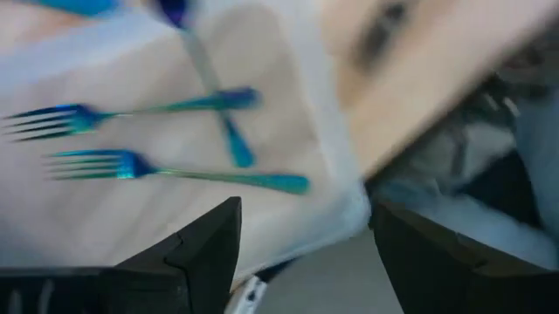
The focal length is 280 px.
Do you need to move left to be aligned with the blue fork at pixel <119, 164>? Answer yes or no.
yes
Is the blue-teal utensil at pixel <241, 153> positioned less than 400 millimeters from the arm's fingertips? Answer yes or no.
yes
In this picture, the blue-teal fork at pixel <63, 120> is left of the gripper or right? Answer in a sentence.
Relative to my fingers, the blue-teal fork at pixel <63, 120> is on my left.
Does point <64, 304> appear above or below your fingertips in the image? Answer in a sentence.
Point <64, 304> appears below the fingertips in the image.
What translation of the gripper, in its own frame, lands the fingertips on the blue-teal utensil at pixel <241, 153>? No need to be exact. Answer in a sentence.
The gripper should go 2 inches left, 1 inch down and 6 inches forward.
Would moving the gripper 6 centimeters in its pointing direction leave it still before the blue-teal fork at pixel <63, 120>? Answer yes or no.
yes
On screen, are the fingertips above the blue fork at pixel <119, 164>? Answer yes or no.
No.
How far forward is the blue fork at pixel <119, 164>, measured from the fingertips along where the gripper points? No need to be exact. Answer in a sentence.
The gripper's remaining advance to be level with the blue fork at pixel <119, 164> is 5 inches.
